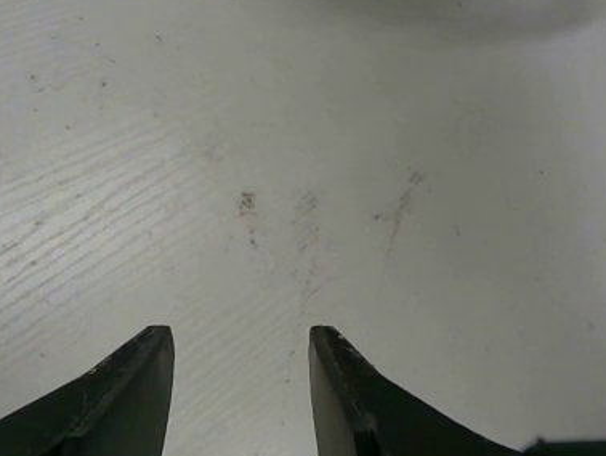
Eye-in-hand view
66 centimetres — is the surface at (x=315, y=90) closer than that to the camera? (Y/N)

Y.

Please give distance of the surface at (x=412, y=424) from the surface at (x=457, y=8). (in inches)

Around 13.5 inches.

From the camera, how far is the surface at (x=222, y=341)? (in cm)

Around 24.5 centimetres.

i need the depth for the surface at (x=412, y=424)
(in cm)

Around 8.4 centimetres.

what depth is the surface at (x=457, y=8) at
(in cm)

Around 38.1 centimetres.

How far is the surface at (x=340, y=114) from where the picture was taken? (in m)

Around 0.311 metres.

